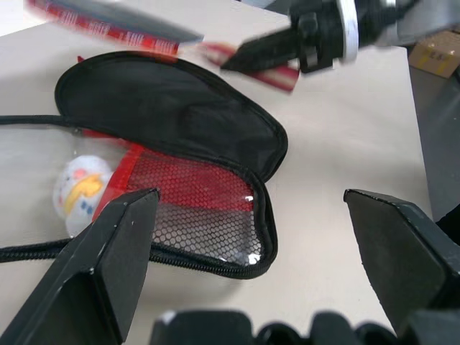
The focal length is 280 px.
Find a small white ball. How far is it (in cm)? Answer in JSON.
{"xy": [83, 190], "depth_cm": 18.9}
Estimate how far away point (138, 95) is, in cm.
32.5
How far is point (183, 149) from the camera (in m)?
0.259
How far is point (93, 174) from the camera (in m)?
0.199
